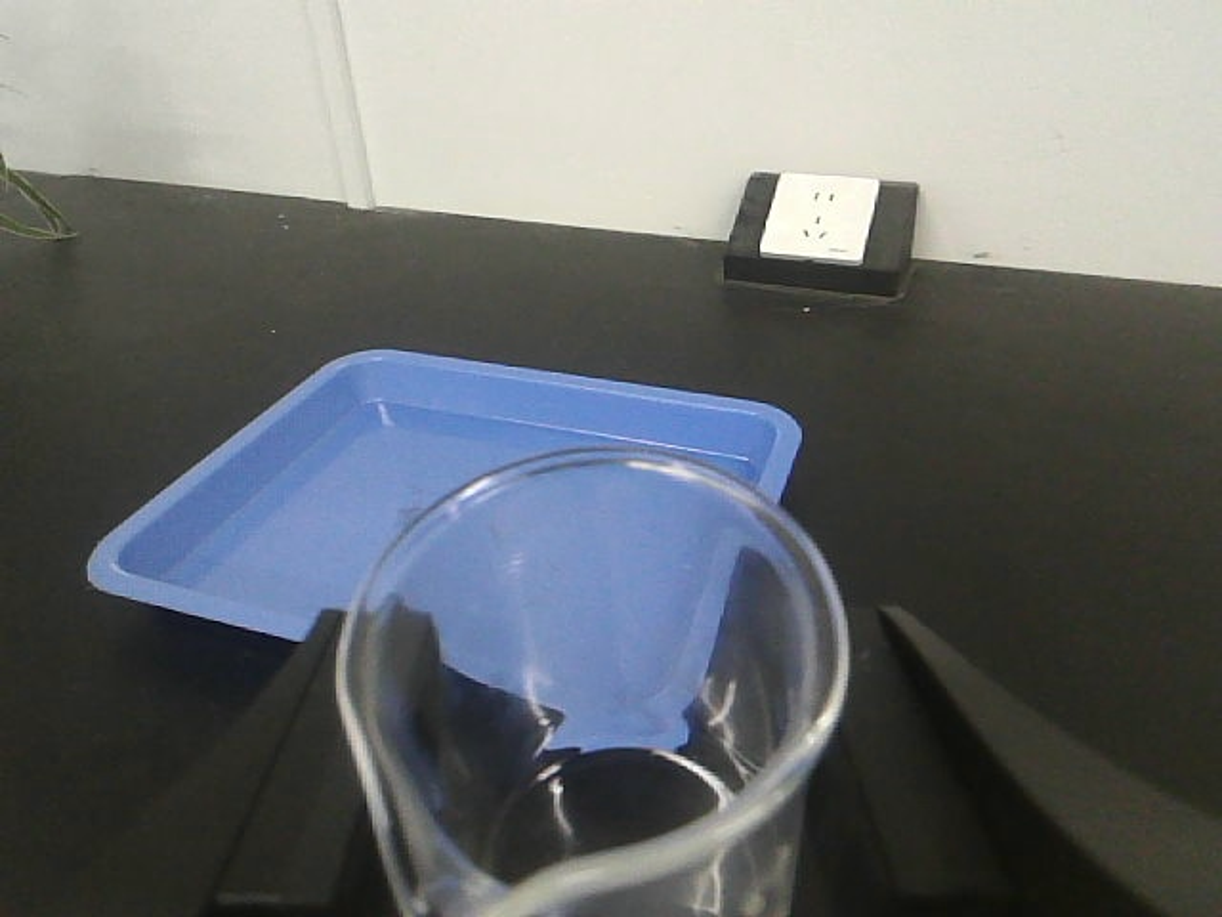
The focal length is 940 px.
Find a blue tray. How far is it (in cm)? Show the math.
Location: (270, 533)
Edge pixels: (88, 567), (681, 391)
Size in pixels = √((681 − 88)² + (567 − 391)²) = 619 px
Actual size ≈ 34.1 cm
Distance = focal length × actual size / size in pixels = 940 × 34.1 / 619 = 51.8 cm
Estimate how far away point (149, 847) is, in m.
0.075
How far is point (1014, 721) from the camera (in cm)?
8.8
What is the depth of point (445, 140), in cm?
95.4
